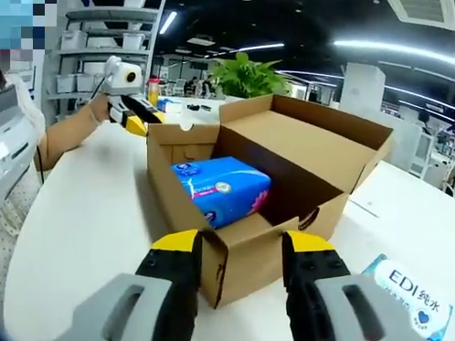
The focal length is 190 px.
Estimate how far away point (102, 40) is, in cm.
301.7
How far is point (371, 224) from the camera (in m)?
0.27
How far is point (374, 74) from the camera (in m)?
3.94
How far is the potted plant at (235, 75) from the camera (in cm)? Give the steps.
Actual size ≈ 26.9 cm
Opposite edges: (214, 79), (274, 70)
Apparent size = sqrt((274 - 214)^2 + (79 - 70)^2) = 61 px
Distance from the camera = focal length * actual size / apparent size = 190 * 26.9 / 61 = 83.8 cm
